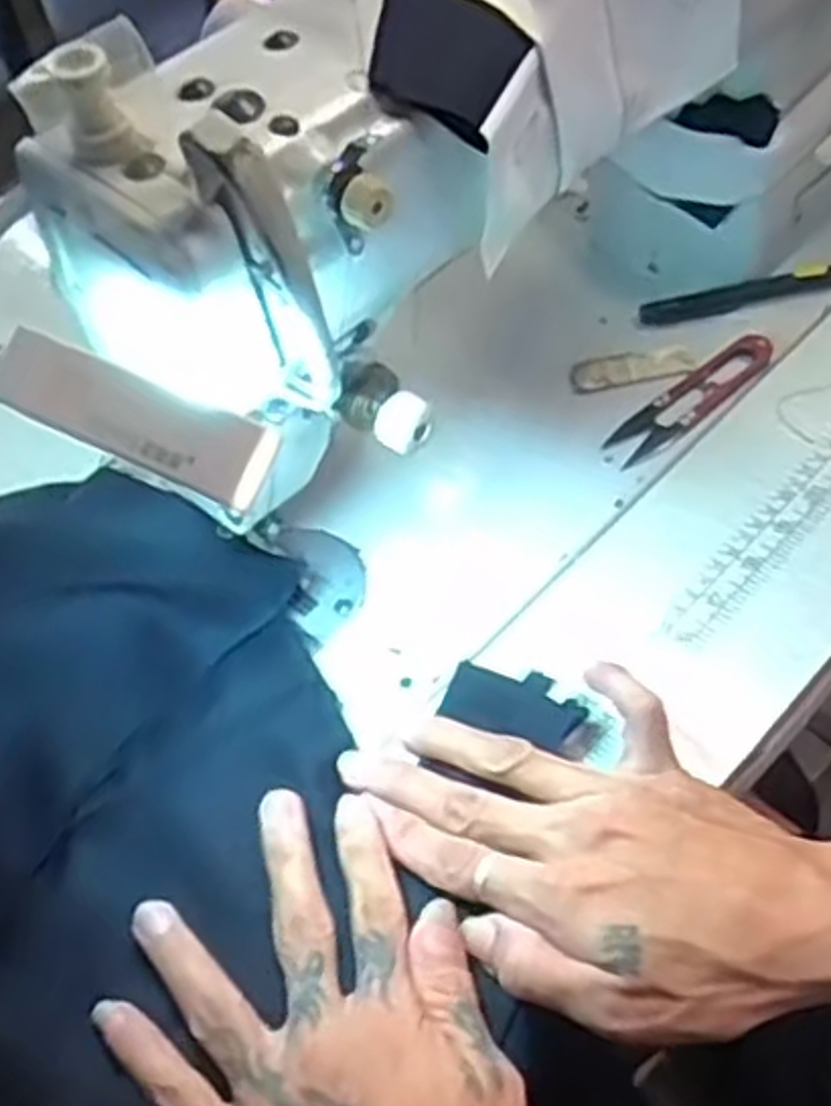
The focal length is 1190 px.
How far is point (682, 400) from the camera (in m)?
0.574
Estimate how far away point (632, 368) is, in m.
0.589
